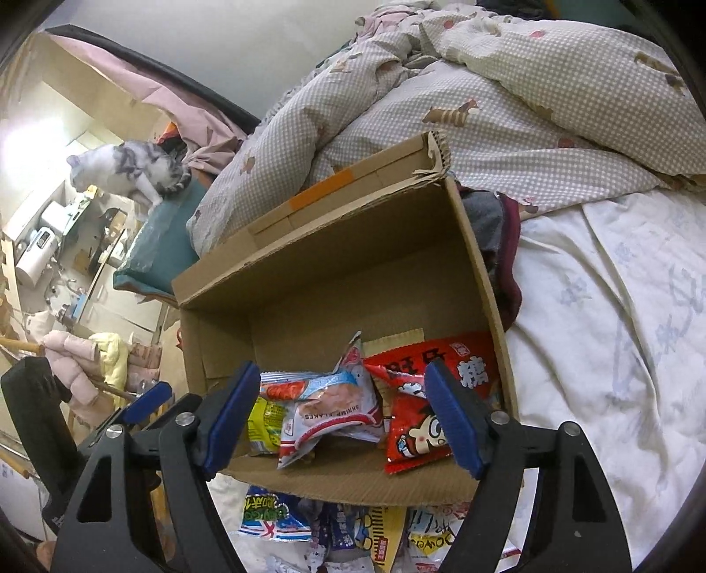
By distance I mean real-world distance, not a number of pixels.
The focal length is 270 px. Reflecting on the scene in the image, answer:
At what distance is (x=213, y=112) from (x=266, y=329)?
107.4cm

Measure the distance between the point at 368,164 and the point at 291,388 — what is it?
0.872 feet

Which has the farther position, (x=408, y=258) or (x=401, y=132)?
(x=401, y=132)

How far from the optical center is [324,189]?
13.30 inches

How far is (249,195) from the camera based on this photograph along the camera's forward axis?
1.315 feet

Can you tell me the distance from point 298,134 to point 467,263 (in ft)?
1.038

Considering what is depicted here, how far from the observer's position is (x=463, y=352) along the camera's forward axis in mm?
174

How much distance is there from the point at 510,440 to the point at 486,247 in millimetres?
179

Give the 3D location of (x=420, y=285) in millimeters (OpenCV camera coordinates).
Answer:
(70, -7, 235)

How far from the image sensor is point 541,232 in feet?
0.674

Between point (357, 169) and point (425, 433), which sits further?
point (357, 169)

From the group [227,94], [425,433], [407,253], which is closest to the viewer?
[425,433]

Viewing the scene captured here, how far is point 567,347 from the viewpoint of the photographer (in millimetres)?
160

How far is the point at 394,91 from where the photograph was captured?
37.3cm

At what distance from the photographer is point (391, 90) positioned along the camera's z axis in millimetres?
390

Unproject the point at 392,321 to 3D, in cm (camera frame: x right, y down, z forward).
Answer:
(4.6, 2.6, 24.4)

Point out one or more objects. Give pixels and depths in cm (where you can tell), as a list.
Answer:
- brown cardboard box (353,273): 26.9 cm
- red candy packet (419,410): 17.4 cm
- bed (617,331)

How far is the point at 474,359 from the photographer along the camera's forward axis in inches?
6.62
